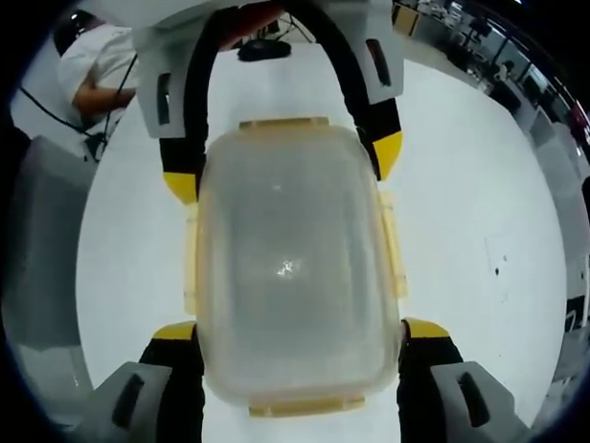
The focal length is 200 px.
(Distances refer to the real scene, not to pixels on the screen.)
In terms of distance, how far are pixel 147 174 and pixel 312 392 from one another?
277 mm

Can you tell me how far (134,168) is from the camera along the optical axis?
0.203m

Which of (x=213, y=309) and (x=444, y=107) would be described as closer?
(x=213, y=309)

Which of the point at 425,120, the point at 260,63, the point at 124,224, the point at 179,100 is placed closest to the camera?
the point at 179,100

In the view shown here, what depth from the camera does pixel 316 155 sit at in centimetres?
15.0

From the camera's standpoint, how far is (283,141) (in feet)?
0.494

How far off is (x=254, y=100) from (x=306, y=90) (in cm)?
7.5

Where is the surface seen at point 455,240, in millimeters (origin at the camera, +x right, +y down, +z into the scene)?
(182, 20, 176)

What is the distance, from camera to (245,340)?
11.2 centimetres

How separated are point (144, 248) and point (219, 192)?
11.9cm

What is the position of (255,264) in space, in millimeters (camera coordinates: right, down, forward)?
(-27, 29, 133)

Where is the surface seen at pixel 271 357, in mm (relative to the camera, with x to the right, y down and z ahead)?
(-15, 87, 108)

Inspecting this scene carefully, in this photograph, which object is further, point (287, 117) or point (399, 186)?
point (287, 117)

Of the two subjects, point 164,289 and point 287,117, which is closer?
point 164,289

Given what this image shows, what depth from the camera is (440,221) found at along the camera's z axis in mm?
183

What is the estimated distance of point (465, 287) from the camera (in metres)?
0.158

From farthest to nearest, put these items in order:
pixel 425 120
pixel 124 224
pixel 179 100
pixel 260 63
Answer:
1. pixel 260 63
2. pixel 425 120
3. pixel 124 224
4. pixel 179 100

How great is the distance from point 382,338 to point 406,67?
515mm

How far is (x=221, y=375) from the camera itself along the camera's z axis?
0.097 meters

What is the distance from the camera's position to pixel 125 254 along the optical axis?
0.546 feet

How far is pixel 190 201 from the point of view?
0.120m

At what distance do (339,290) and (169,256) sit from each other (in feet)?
0.518

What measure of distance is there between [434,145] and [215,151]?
0.275 meters
